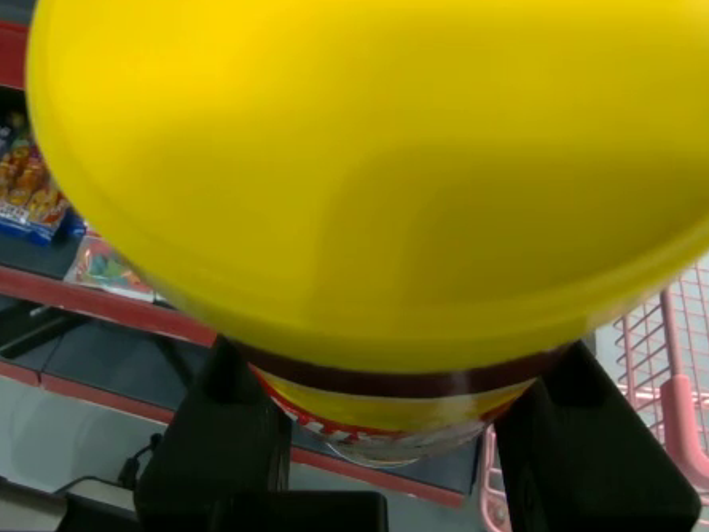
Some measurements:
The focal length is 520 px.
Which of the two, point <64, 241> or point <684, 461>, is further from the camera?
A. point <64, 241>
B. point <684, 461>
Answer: A
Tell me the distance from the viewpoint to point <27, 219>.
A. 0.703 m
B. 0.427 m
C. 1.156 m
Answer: A
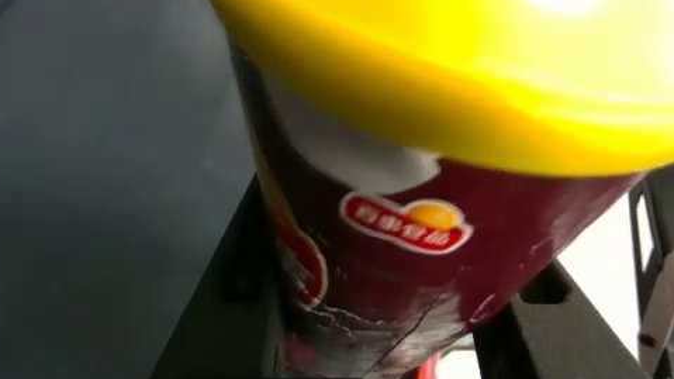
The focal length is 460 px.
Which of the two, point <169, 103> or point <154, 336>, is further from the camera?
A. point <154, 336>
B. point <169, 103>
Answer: B
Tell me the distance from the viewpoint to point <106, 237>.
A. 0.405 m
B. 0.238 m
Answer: B
